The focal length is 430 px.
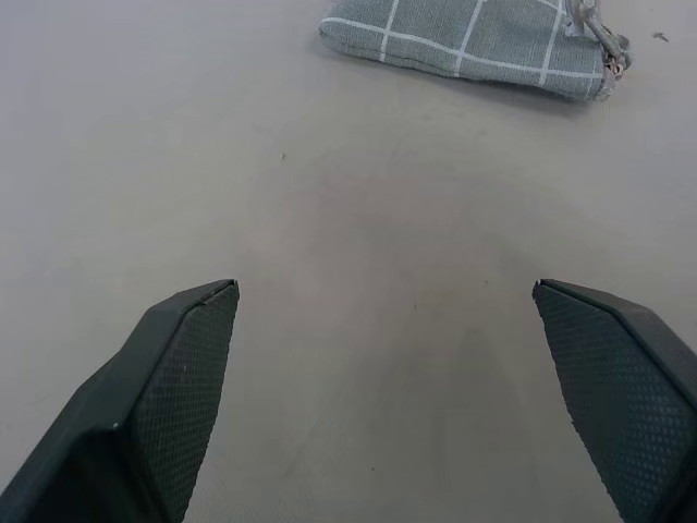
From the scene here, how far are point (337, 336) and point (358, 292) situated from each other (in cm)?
1.5

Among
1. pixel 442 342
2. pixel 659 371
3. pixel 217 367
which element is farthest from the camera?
pixel 442 342

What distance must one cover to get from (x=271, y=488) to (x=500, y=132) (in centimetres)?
13.6

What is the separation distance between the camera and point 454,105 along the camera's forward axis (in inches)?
6.39

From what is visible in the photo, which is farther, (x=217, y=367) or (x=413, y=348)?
(x=413, y=348)

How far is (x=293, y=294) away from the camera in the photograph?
0.125 metres

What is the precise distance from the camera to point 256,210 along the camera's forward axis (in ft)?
0.465

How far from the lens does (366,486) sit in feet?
0.324

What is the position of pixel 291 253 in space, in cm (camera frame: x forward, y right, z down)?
(13.3, -1.8, -0.3)

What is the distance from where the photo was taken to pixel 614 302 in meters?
0.077

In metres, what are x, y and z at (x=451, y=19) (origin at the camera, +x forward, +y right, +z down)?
(0.178, 0.043, -0.104)

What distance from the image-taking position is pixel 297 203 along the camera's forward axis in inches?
5.65

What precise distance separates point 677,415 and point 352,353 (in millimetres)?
73

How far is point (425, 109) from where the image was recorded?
0.531 ft

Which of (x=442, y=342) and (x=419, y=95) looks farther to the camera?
(x=419, y=95)

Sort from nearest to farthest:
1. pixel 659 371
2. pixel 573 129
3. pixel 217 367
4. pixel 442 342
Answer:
pixel 659 371 → pixel 217 367 → pixel 442 342 → pixel 573 129

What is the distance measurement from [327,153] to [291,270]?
0.050 meters

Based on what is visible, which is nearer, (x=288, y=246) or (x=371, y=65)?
(x=288, y=246)

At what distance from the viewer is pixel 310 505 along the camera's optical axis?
9.6 cm

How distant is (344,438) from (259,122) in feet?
0.382

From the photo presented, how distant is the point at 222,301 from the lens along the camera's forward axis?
0.297 ft

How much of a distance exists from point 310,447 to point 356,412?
0.014 metres

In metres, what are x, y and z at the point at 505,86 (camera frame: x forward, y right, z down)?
(0.171, 0.064, -0.072)
